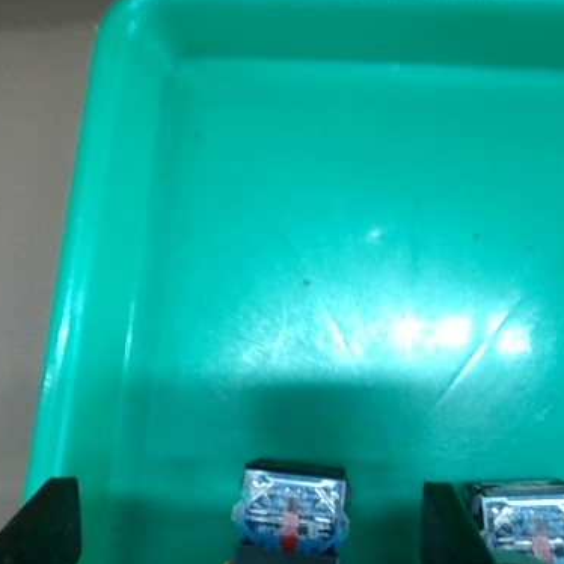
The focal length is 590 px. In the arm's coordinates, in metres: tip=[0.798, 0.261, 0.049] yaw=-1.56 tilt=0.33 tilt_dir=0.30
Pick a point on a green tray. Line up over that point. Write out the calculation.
Green tray: at (409, 232)
Going straight down, the gripper lands at: (267, 486)
Gap right in the image ≈ 0.051 m
Gap up in the image ≈ 0.088 m
Image right, in the arm's axes = (cos(yaw), sin(yaw)) = (cos(-1.56), sin(-1.56)) = (0.011, -1.000)
Image up, in the arm's axes = (-sin(yaw), cos(yaw)) = (1.000, 0.011)
Move = gap right · image right + gap up · image up = 0.051 · (0.011, -1.000) + 0.088 · (1.000, 0.011) = (0.089, -0.050) m
Goal = tip + move = (0.798, 0.261) + (0.089, -0.050) = (0.887, 0.211) m
Length of the move = √(0.089² + (-0.050)²) = 0.102 m
Lined up before moving (within 0.02 m)? 0.102 ≥ 0.02, so no
